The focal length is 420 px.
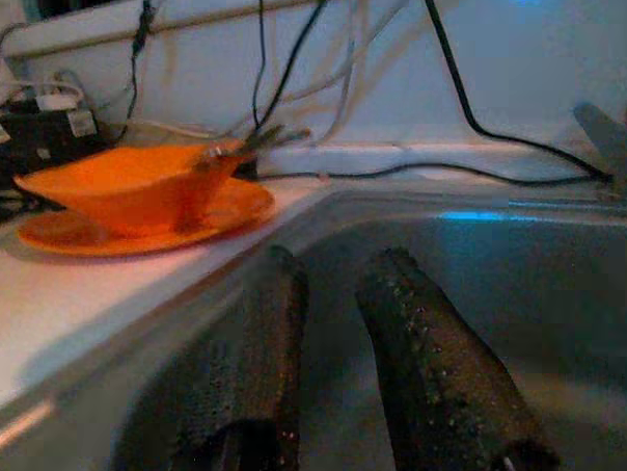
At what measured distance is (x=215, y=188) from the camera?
13.89 inches

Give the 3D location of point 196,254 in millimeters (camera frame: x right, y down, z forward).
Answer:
(-92, 15, 323)

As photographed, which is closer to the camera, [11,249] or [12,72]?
[11,249]

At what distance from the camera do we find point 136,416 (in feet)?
0.584

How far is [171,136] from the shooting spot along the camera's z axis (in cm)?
58.8

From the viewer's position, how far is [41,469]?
0.467 feet

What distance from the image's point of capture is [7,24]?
2.236 feet

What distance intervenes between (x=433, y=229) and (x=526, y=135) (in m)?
0.129

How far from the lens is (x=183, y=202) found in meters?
0.341

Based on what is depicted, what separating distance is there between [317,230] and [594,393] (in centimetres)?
27.0

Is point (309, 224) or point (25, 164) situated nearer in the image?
point (309, 224)

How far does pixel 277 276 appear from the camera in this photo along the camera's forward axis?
85mm

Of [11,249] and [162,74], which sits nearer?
[11,249]

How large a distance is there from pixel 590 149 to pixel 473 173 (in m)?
0.099

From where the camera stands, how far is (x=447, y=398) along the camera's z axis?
59 mm

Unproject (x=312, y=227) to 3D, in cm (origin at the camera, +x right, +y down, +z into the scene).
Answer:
(-0.1, -0.7, 35.8)

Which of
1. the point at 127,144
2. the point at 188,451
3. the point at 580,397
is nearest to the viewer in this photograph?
the point at 188,451

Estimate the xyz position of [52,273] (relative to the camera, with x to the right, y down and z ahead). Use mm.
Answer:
(-201, 30, 313)

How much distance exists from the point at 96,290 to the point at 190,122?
1.134 ft

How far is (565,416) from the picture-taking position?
0.348m

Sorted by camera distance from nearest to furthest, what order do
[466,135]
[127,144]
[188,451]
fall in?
[188,451], [466,135], [127,144]

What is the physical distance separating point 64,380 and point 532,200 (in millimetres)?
360

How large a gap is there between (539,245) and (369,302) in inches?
11.66
